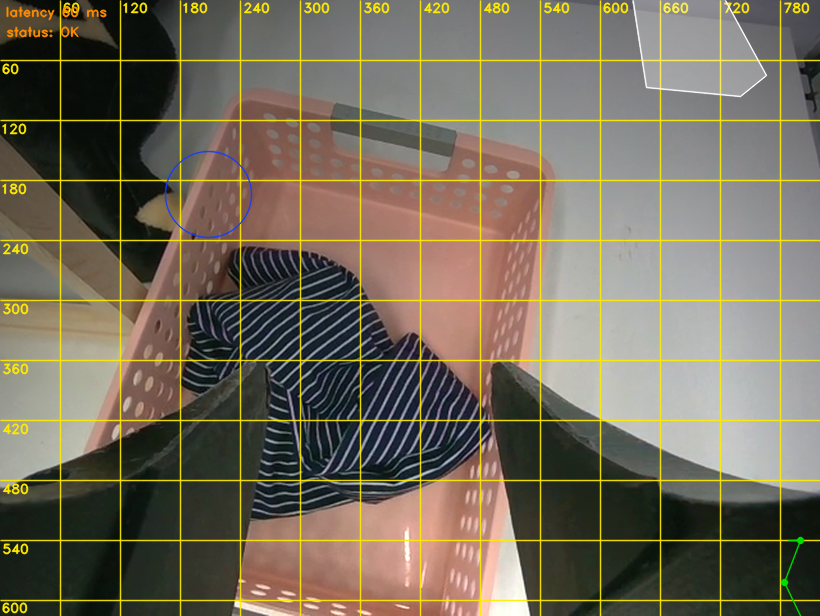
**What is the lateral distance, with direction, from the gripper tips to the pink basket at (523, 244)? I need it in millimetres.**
Close to 91 millimeters to the right.

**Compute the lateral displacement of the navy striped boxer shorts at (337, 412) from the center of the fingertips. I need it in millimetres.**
Close to 25 millimeters to the left.

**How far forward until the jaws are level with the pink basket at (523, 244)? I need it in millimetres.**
Something like 178 millimeters.

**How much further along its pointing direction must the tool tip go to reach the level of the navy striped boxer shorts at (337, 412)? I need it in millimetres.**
74 millimeters ahead.

